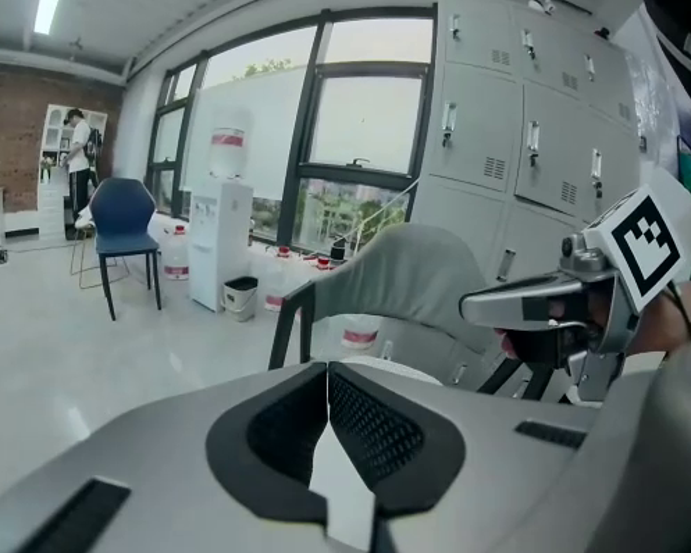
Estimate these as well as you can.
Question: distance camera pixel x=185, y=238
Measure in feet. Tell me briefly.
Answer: Roughly 4.0 ft.

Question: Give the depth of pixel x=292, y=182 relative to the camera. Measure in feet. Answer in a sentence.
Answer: Its depth is about 5.1 ft.

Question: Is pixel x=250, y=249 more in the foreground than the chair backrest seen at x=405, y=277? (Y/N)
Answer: N

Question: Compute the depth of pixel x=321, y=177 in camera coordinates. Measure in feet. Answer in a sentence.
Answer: The camera is 5.0 ft from pixel x=321, y=177.

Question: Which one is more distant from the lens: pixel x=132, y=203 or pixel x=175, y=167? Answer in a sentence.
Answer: I think pixel x=175, y=167.

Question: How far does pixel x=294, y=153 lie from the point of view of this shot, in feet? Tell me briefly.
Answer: About 4.8 ft from the camera.

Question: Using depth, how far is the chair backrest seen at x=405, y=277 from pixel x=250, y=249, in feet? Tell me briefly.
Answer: Roughly 4.5 ft.

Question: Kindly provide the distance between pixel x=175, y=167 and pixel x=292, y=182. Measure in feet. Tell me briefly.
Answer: ~6.0 ft

